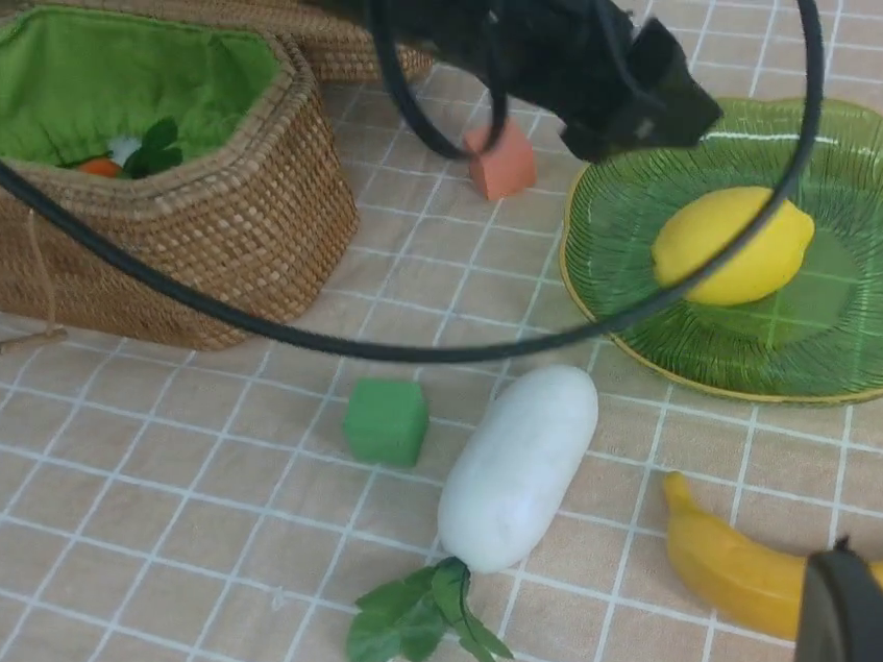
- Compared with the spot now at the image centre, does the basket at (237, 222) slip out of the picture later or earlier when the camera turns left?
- later
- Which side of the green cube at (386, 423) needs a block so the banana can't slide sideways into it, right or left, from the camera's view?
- right
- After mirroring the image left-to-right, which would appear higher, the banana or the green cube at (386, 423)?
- the green cube
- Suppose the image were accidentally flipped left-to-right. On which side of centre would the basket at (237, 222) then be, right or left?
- right
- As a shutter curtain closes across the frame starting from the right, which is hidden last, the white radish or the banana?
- the white radish
